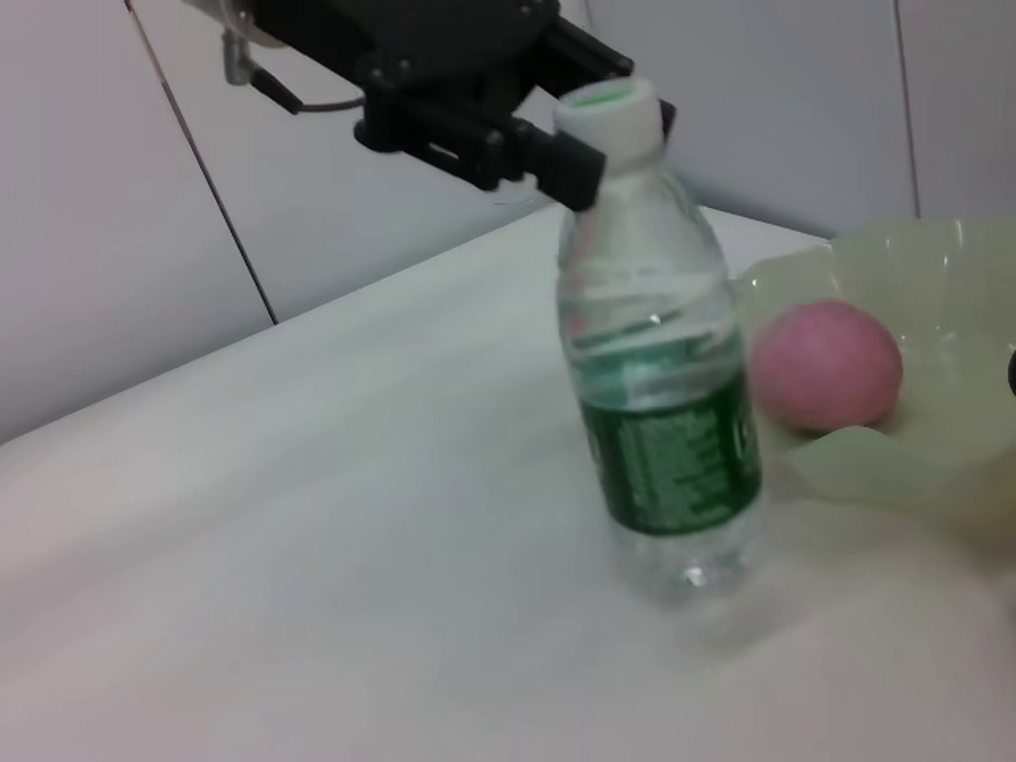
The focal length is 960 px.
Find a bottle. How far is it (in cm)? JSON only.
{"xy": [646, 313], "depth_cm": 31.1}
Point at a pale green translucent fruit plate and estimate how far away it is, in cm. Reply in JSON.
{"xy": [937, 281], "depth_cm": 49.1}
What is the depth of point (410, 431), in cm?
59.0
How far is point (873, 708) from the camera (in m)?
0.324
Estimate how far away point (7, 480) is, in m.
0.702
